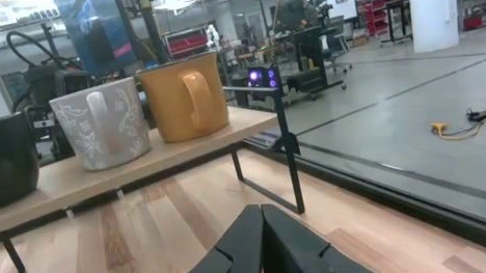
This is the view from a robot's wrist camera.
width of the glossy yellow-orange mug located at (182, 85) (inches) ... 3.6
the white mug located at (97, 111) camera depth (inches) ... 13.2
distance from the white mug located at (97, 111) to the glossy yellow-orange mug located at (182, 85) (inches) ... 4.1
